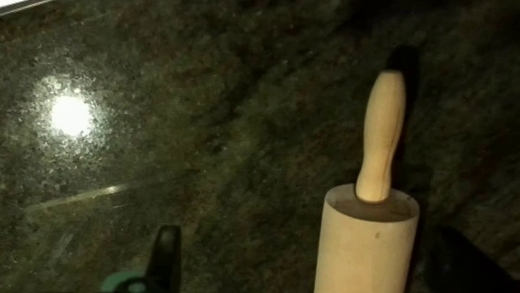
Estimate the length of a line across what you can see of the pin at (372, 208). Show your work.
Actual size ≈ 6.2 cm
Endpoints: (324, 203), (420, 214)
Apparent size = √((420 − 324)² + (214 − 203)²) = 97 px
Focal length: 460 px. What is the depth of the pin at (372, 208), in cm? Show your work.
Distance = focal length × actual size / apparent size = 460 × 6.2 / 97 = 29.4 cm
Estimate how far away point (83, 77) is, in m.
0.320
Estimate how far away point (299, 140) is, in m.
0.334
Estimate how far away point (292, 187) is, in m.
0.350
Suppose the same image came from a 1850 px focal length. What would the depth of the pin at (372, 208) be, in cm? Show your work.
Distance = focal length × actual size / apparent size = 1850 × 6.2 / 97 = 118.2 cm
